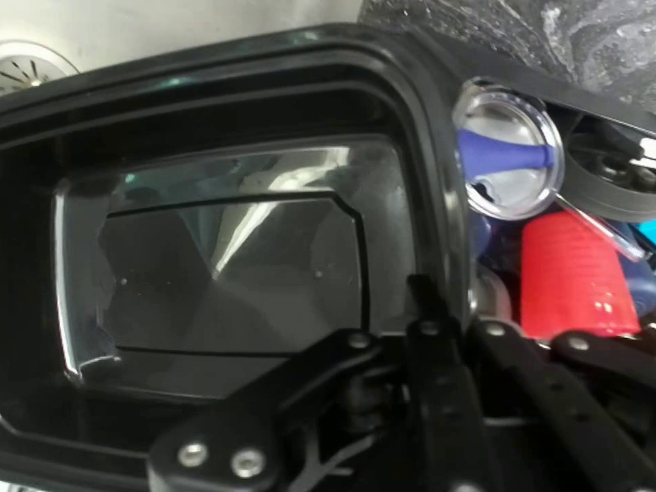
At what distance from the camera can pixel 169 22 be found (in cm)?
51.4

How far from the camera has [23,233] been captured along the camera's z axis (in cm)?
25.1

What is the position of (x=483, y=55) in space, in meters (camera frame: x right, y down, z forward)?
(0.113, -0.139, 0.363)

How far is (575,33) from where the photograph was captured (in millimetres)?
465

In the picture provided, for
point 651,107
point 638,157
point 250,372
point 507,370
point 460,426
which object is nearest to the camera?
point 460,426

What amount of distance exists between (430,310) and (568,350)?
0.038m

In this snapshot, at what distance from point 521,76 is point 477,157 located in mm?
76

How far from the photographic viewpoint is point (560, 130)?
0.339m

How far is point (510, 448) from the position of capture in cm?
8.8

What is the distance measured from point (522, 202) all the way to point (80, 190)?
0.860 ft

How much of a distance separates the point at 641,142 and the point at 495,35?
0.187 meters

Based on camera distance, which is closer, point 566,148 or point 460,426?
point 460,426

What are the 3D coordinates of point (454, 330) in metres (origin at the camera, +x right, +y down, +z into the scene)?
(0.033, 0.022, 0.131)

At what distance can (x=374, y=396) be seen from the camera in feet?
0.401

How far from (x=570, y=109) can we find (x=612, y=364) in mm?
267

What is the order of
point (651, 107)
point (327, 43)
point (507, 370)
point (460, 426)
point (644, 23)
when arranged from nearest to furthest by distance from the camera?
1. point (460, 426)
2. point (507, 370)
3. point (327, 43)
4. point (644, 23)
5. point (651, 107)

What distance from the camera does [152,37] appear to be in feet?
1.704

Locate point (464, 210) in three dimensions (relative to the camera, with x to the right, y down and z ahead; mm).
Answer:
(39, -10, 143)

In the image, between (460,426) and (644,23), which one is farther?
(644,23)

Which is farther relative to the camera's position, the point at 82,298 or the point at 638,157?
the point at 638,157

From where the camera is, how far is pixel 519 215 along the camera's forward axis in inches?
12.66

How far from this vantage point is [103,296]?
269 mm

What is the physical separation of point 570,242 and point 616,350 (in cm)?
24.3
